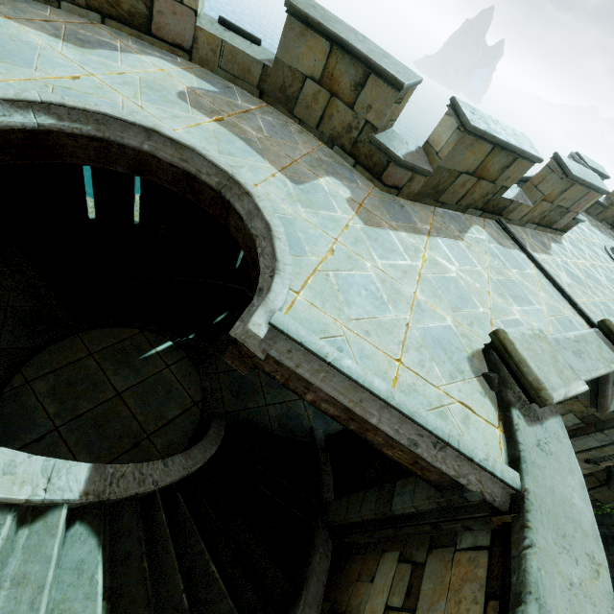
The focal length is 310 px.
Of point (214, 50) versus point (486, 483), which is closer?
point (486, 483)

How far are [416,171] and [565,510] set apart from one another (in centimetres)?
482

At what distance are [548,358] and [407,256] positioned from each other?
210 centimetres

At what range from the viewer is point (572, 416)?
30.1 ft

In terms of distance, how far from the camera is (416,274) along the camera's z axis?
14.0 feet

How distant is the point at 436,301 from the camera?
13.4 ft

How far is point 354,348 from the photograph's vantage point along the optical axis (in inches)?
116

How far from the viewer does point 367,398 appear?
2693 millimetres

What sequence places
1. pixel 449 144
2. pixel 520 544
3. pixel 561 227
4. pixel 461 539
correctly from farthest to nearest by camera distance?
pixel 561 227 → pixel 449 144 → pixel 461 539 → pixel 520 544

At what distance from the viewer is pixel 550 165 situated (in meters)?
6.96

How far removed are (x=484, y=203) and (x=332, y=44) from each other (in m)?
4.27

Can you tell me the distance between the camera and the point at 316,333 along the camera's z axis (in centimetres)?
287

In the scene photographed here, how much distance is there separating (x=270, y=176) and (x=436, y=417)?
355 centimetres

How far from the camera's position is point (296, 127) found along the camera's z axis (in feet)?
18.4

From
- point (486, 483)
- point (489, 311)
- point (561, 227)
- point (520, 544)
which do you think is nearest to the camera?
point (520, 544)

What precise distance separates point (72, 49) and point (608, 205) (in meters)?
18.2

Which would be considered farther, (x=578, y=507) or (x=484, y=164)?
(x=484, y=164)

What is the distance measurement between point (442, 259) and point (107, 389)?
6470 mm

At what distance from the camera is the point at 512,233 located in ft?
22.7

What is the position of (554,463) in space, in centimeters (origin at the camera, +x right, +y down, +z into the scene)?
(240, 152, 297)

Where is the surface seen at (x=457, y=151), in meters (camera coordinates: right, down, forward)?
(2.50, -2.60, 5.12)

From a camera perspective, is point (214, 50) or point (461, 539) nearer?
point (461, 539)

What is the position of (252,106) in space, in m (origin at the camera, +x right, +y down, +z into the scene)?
(-0.94, -3.47, 5.32)
